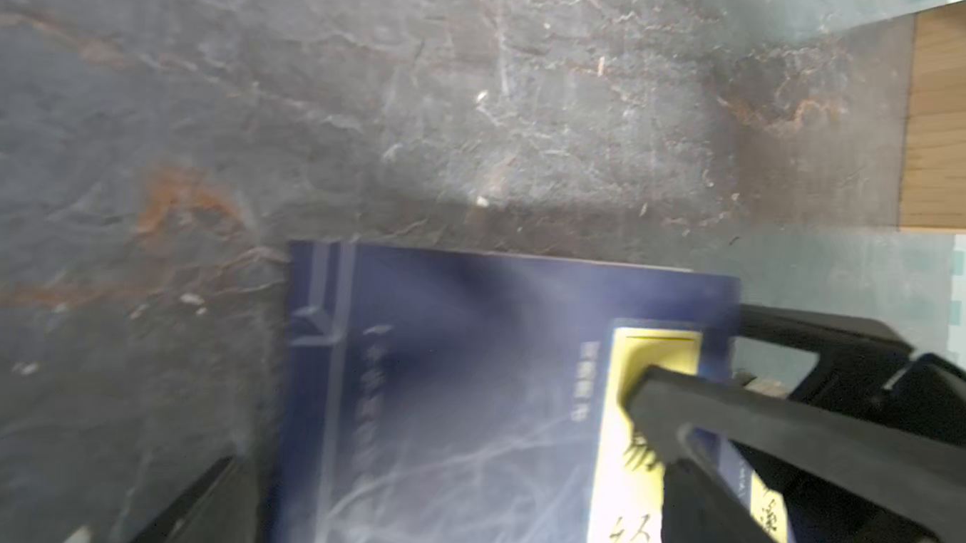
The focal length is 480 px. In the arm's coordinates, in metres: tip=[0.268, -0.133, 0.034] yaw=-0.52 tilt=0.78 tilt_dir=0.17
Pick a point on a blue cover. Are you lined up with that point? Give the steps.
Blue cover: at (435, 492)
Going straight down, the gripper lands at: (403, 458)
Gap right in the image ≈ 0.008 m
Gap up in the image ≈ -0.009 m
Image right, in the arm's axes = (cos(yaw), sin(yaw)) = (cos(-0.52), sin(-0.52)) = (0.868, -0.497)
Image up, in the arm's axes = (-sin(yaw), cos(yaw)) = (0.497, 0.868)
Move = gap right · image right + gap up · image up = 0.008 · (0.868, -0.497) + (-0.009) · (0.497, 0.868) = (0.002, -0.012) m
Target = tip + move = (0.268, -0.133) + (0.002, -0.012) = (0.270, -0.145) m
Length of the move = √(0.002² + (-0.012)²) = 0.012 m
Lined up (within 0.02 m)? 0.012 < 0.02, so yes
